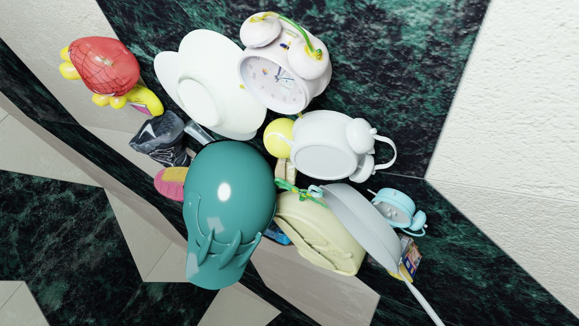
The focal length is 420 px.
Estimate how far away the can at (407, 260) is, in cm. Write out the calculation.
Opposite edges: (411, 237), (398, 279)
True size ~ 8.7 cm
Apparent size = sqrt((411 - 398)**2 + (279 - 237)**2) = 44 px
Distance from the camera = focal length * true size / apparent size = 420 * 8.7 / 44 = 83.0 cm
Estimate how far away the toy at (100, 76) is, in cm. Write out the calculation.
Opposite edges: (59, 70), (139, 70)
True size ~ 15.6 cm
Apparent size = 139 - 59 = 80 px
Distance from the camera = focal length * true size / apparent size = 420 * 15.6 / 80 = 81.9 cm
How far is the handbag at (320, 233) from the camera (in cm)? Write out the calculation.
Opposite edges: (281, 192), (352, 275)
True size ~ 23.6 cm
Apparent size = sqrt((352 - 281)**2 + (275 - 192)**2) = 109 px
Distance from the camera = focal length * true size / apparent size = 420 * 23.6 / 109 = 90.9 cm
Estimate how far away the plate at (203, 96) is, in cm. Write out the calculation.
Opposite edges: (155, 56), (254, 136)
True size ~ 23.7 cm
Apparent size = sqrt((254 - 155)**2 + (136 - 56)**2) = 127 px
Distance from the camera = focal length * true size / apparent size = 420 * 23.7 / 127 = 78.4 cm
